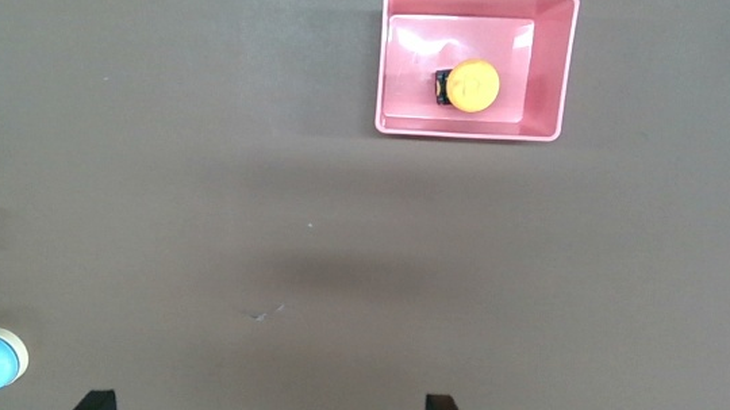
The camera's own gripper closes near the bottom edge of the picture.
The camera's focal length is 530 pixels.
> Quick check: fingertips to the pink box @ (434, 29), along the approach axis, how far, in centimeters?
31.9 cm
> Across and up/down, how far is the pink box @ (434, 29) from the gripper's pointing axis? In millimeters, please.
123 mm to the right and 190 mm up
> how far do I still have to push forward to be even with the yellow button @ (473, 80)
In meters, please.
0.242 m
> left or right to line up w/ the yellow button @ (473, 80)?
right
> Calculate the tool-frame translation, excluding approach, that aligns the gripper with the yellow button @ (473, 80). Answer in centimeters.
13.5 cm to the right and 13.5 cm up
